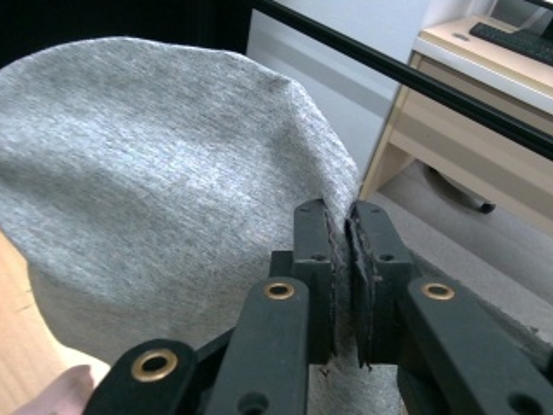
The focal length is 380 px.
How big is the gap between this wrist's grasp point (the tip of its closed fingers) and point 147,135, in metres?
0.081

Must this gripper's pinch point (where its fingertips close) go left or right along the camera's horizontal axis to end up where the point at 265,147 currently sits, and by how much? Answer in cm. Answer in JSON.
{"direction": "left", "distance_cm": 2.1}

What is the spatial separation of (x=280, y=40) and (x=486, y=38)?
0.771 metres

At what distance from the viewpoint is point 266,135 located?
139 millimetres

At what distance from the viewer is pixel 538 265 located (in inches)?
58.59

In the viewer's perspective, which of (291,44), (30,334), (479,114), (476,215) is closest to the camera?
(30,334)

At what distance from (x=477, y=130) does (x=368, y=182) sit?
485 millimetres

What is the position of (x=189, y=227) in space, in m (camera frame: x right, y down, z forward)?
(-0.030, 0.007, 0.134)

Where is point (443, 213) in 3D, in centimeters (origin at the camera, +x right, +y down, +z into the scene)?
(75.8, 2.7, 164.9)

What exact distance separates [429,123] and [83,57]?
51.73 inches

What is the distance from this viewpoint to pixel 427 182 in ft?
5.915

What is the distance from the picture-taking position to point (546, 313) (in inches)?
51.55

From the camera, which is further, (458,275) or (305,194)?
(458,275)

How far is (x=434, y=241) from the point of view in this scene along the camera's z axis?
1509mm

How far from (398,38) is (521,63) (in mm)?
382

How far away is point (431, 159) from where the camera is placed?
134.0 centimetres

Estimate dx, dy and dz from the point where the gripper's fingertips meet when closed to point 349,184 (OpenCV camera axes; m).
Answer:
(0.007, -0.014, 0.012)

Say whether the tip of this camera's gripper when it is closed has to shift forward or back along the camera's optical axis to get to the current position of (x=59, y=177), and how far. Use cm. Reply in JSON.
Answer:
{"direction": "forward", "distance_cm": 3.0}

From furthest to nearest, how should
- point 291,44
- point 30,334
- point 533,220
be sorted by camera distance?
point 291,44 → point 533,220 → point 30,334

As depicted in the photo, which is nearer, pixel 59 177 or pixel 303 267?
pixel 303 267

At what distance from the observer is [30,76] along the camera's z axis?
0.155 meters

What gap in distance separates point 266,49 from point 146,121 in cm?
160.1

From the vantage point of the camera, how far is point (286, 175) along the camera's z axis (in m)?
0.131

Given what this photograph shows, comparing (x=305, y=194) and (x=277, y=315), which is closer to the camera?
(x=277, y=315)

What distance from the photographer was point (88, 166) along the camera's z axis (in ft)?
0.456

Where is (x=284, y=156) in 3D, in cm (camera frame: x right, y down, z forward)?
(0.3, -1.8, 13.4)
